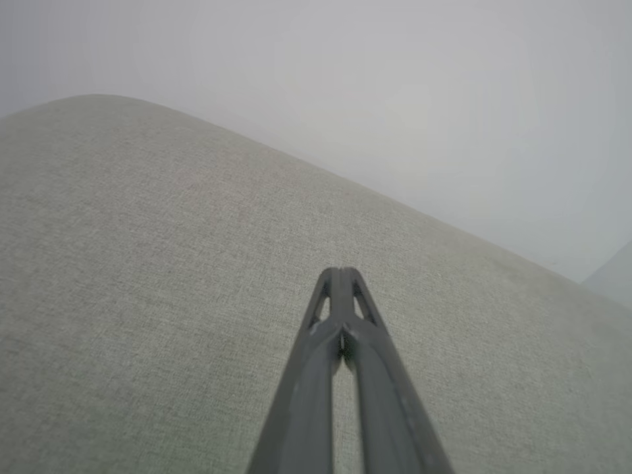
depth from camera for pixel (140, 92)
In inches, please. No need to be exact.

22 inches.

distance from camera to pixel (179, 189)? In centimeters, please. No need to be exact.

29 centimeters.

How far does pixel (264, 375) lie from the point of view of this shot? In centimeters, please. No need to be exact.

19 centimeters.

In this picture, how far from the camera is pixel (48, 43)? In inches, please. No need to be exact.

21 inches.

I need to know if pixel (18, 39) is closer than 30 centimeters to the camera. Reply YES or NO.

NO.

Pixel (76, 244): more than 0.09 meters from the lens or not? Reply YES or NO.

YES.

